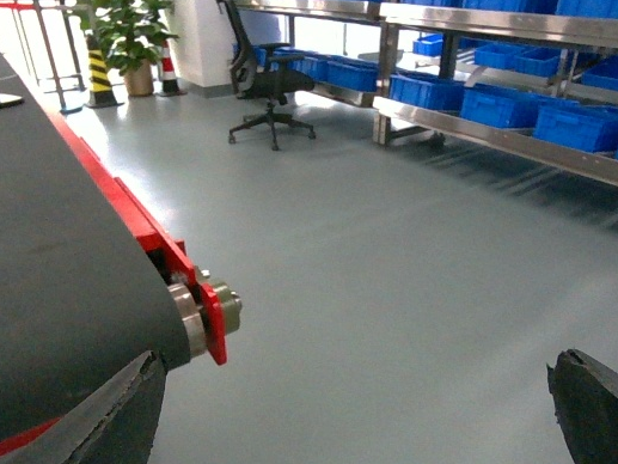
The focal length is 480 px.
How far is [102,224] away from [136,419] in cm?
61.3

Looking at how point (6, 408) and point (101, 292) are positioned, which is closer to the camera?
point (6, 408)

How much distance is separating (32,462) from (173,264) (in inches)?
21.08

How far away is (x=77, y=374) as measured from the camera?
17.46 inches

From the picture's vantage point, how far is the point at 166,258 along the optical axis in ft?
1.983

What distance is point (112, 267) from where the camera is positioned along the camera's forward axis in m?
0.547

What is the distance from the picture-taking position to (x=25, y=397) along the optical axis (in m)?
0.422

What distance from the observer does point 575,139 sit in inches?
92.84

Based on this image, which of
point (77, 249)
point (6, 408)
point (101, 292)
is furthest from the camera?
point (77, 249)

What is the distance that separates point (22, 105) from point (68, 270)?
857 millimetres

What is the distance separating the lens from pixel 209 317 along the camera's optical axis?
1.687 feet

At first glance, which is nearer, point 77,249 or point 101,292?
point 101,292

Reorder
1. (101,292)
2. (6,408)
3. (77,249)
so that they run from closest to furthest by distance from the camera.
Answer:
(6,408)
(101,292)
(77,249)

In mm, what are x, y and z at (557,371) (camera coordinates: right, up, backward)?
(54, -30, -103)

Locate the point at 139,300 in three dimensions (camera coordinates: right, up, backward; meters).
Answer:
(-0.176, -0.072, -0.498)

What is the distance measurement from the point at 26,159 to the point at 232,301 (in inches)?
22.92

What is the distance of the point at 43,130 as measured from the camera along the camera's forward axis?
3.334 feet

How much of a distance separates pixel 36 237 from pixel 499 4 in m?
2.607

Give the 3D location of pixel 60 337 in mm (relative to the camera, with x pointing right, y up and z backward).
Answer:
(-236, -101, -452)

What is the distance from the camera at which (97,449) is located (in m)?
0.071

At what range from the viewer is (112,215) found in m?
0.665

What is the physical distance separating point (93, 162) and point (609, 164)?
2259 millimetres
